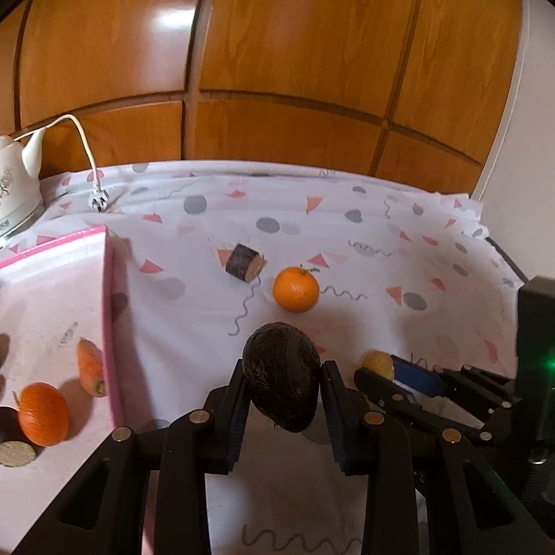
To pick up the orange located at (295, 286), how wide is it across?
3.9 cm
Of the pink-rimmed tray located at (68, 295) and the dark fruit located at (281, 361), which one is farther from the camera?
the pink-rimmed tray
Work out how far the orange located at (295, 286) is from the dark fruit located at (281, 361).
12.4 cm
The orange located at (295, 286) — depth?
21.7 cm
